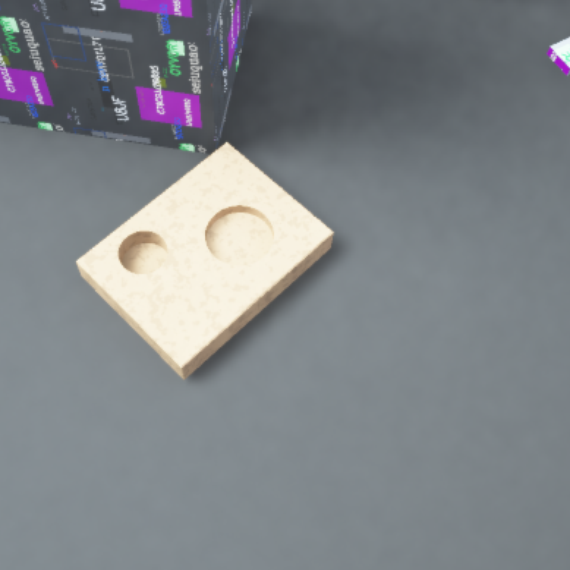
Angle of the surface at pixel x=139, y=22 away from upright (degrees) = 0
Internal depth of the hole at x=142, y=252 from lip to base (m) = 0.01
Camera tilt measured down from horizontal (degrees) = 64
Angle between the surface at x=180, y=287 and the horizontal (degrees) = 0
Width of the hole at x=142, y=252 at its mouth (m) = 0.02
